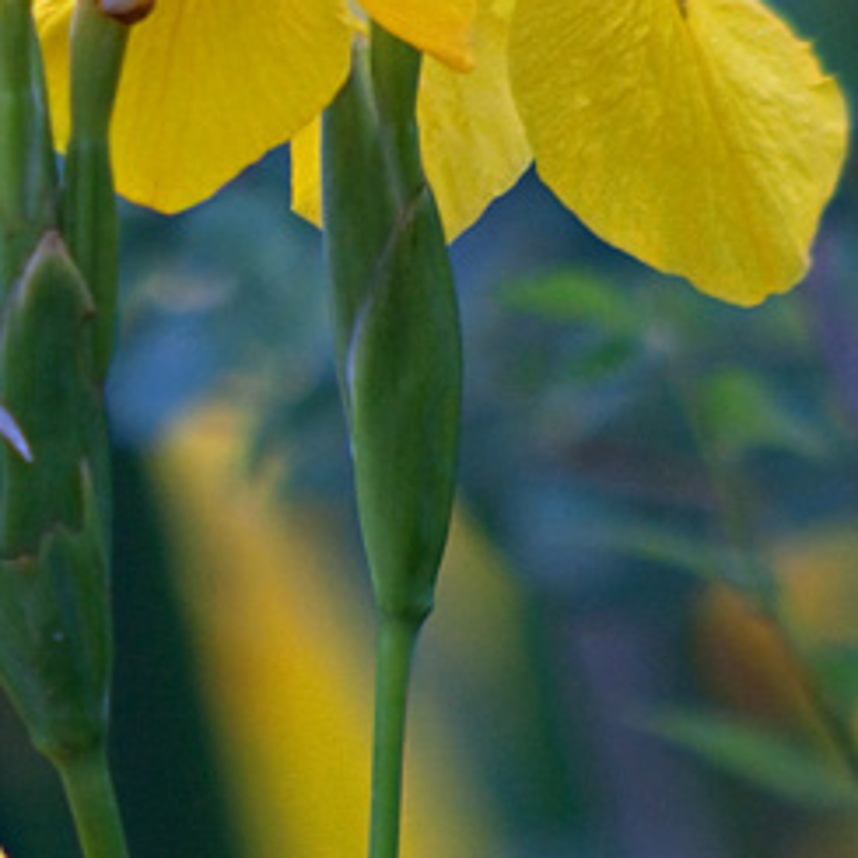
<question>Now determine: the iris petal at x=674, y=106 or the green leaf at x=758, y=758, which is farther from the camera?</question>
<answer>the green leaf</answer>
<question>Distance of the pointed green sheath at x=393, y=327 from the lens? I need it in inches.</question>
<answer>14.1 inches</answer>
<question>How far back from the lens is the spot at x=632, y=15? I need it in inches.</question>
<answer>14.5 inches</answer>
